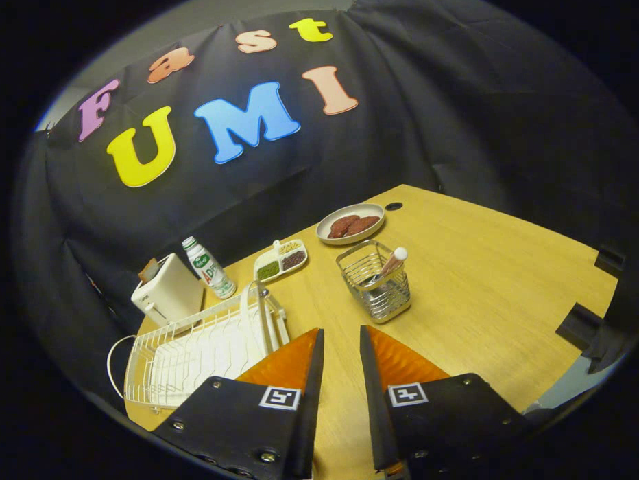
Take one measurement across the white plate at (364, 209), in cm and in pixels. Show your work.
True size ≈ 19.6 cm
Edge pixels: (317, 235), (384, 213)
Size in the image = √((384 - 317)² + (235 - 213)²) = 71 px
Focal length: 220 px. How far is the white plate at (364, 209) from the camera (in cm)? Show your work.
Distance from the camera = focal length × true size / size in the image = 220 × 19.6 / 71 = 60.7 cm
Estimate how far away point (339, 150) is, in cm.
84.3
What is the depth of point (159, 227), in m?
0.63
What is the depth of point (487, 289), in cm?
29.0
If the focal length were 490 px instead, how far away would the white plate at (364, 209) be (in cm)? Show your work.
Distance from the camera = focal length × true size / size in the image = 490 × 19.6 / 71 = 135.3 cm
